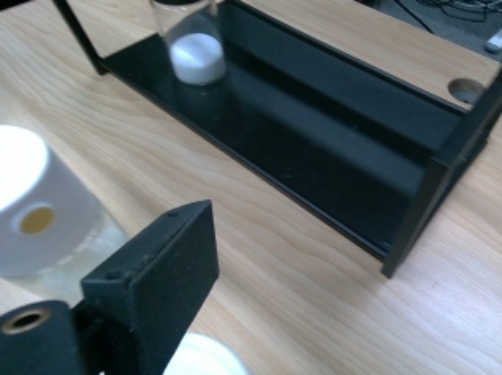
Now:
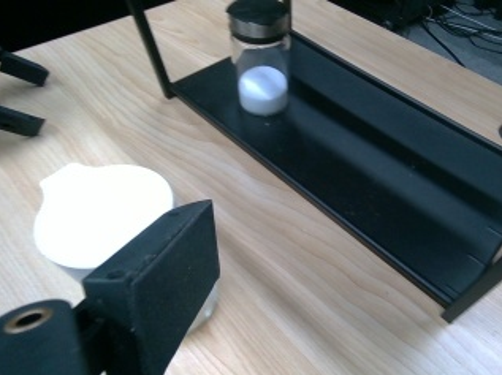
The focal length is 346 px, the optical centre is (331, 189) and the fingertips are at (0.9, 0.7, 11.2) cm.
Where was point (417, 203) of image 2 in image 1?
[357, 162]
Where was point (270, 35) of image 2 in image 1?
out of view
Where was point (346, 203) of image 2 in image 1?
[283, 167]
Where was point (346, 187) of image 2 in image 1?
[283, 151]
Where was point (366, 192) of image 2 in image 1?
[305, 154]
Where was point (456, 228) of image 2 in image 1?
[398, 185]
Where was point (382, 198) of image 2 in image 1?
[321, 160]
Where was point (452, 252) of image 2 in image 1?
[391, 208]
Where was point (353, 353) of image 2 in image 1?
[289, 314]
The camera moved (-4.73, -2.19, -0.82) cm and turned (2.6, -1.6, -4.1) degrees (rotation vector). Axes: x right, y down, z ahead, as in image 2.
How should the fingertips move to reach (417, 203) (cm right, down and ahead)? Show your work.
In image 1: (357, 162)
Lens distortion: small
Without the rotation = (357, 162) rotated by (-2.6, 1.6, 4.1) degrees = (368, 180)
Disparity in x = 368 - 417 = -49 px
Pixels from centre = 368 - 331 = 37 px
Depth = (focal length * move right - pixels from centre * move ahead) / disparity = (346 * (-4.73) - 37 * (-0.82)) / (-49) = (-1636.58 - (-30.34)) / (-49) = -1606.24 / (-49) = 32.8 cm
Right of the camera = (x - centre x) * depth / focal length = (417 - 331) * 32.8 / 346 = 8.2 cm
Down from the camera = (y - centre y) * depth / focal length = (203 - 189) * 32.8 / 346 = 1.3 cm
Offset = (right, down, depth) - fingertips = (8.2, 1.3, 32.8) - (0.9, 0.7, 11.2) = (7.3, 0.6, 21.6) cm
Between the fingers? no
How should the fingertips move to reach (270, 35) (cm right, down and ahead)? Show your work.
In image 1: out of view, so can't triangulate
Depth by eye: about 31.4 cm
Right of the camera: about -5.7 cm
Down from the camera: about -14.1 cm
Offset = (right, down, depth) - fingertips = (-5.7, -14.1, 31.4) - (0.9, 0.7, 11.2) = (-6.6, -14.8, 20.2) cm
Between the fingers? no
